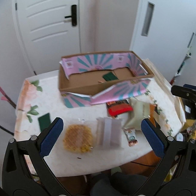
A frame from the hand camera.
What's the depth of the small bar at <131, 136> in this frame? The depth is 24.9 cm.
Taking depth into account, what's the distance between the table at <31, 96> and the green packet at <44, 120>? Approximately 14.6 cm.
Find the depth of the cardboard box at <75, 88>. Depth: 23.5 cm.
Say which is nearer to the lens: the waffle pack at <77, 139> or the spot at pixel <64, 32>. Pretty sure it's the waffle pack at <77, 139>.
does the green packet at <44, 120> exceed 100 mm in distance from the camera yep
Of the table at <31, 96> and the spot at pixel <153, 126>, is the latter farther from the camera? nope
